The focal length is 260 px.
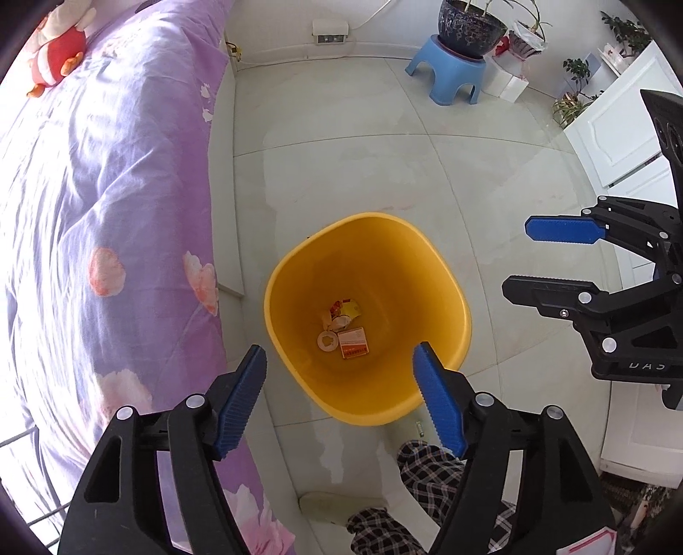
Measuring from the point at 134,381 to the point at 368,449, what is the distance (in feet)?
2.019

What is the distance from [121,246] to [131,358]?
0.097 m

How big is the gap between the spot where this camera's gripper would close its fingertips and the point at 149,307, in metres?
0.172

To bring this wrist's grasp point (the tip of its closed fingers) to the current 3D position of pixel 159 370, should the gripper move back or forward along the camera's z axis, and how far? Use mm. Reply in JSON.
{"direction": "forward", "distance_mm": 43}

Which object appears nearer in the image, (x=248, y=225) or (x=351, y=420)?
(x=351, y=420)

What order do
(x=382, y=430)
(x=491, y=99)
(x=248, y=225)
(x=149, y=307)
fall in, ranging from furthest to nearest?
(x=491, y=99)
(x=248, y=225)
(x=382, y=430)
(x=149, y=307)

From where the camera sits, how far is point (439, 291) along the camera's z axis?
0.322 meters

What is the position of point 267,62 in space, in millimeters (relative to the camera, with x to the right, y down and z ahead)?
(-308, -926, 791)

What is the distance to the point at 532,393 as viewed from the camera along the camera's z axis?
2.114ft

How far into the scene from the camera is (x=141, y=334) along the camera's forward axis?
16.9 centimetres

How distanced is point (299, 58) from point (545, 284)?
1.218m

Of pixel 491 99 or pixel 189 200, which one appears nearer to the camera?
pixel 189 200

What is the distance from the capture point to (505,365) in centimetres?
65.5

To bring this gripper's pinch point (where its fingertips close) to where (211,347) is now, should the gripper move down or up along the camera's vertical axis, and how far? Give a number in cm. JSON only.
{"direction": "down", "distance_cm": 3.2}

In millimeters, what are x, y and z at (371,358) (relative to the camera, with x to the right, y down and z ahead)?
(58, 144, 470)

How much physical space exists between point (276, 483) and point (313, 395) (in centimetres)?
41.1

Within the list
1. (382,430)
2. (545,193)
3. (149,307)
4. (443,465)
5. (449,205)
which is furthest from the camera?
(545,193)

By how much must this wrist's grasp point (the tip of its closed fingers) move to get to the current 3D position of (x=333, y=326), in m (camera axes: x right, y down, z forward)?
(-0.013, 0.048, 0.343)

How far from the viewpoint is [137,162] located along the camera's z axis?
18.9 cm

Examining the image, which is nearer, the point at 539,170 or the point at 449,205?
the point at 449,205

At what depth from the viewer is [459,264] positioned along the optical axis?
69.9 cm

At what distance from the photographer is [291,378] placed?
609mm

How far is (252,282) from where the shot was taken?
0.646m

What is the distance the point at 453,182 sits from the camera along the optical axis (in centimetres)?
75.0

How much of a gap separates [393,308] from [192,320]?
0.349 m

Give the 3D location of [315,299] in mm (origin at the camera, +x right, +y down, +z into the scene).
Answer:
(-44, 33, 460)

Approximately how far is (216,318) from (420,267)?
25.8cm
